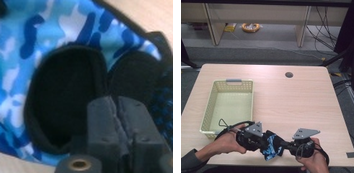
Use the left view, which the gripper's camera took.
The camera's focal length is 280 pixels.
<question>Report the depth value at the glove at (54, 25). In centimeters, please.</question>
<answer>Approx. 12.0cm</answer>
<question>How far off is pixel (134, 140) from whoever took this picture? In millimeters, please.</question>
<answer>Approx. 75mm</answer>
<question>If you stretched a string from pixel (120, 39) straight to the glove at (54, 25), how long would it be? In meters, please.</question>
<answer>Approx. 0.031m</answer>
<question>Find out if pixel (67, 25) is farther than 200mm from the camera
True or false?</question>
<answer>False</answer>
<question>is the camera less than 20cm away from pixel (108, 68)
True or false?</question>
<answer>True</answer>
